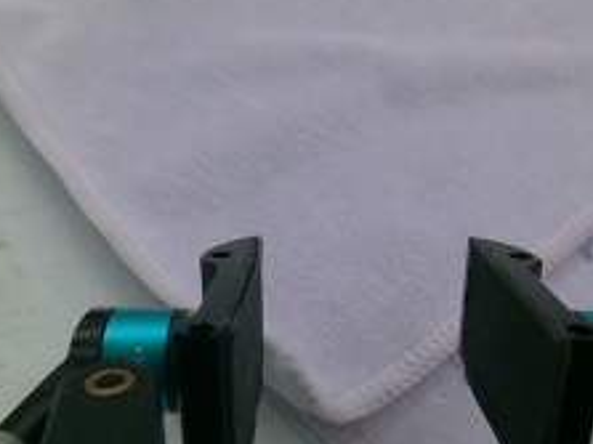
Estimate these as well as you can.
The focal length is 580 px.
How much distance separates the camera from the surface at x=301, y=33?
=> 21.3 centimeters
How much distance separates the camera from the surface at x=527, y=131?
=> 18.5 centimeters
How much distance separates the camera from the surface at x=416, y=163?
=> 17.6 centimeters
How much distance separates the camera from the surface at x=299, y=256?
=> 15.6 centimeters
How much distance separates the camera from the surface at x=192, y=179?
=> 17.2 centimeters
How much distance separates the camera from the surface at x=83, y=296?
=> 14.9 centimeters
